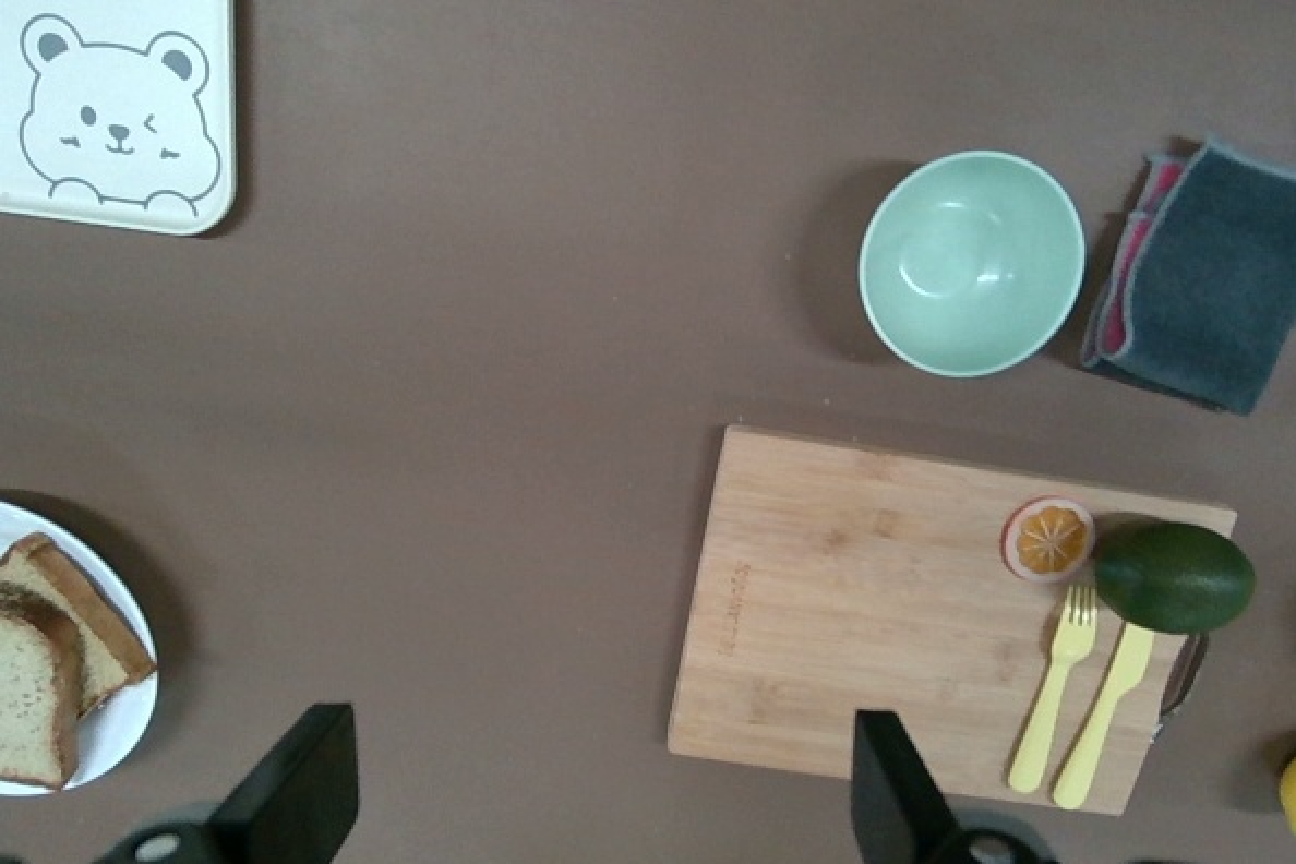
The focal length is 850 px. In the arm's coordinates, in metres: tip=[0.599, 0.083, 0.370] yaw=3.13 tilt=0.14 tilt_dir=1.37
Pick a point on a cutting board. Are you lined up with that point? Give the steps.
Cutting board: pixel (854, 583)
Spot straight below the gripper: (661, 367)
Gap right in the image ≈ 0.124 m
Gap up in the image ≈ -0.141 m
Image right, in the arm's axes = (cos(yaw), sin(yaw)) = (cos(3.13), sin(3.13)) = (-1.000, 0.012)
Image up, in the arm's axes = (-sin(yaw), cos(yaw)) = (-0.012, -1.000)
Move = gap right · image right + gap up · image up = 0.124 · (-1.000, 0.012) + (-0.141) · (-0.012, -1.000) = (-0.122, 0.142) m
Target = tip + move = (0.599, 0.083) + (-0.122, 0.142) = (0.477, 0.225) m
Distance to move = √((-0.122)² + 0.142²) = 0.187 m
Lined up (within 0.02 m)? 0.187 ≥ 0.02, so no
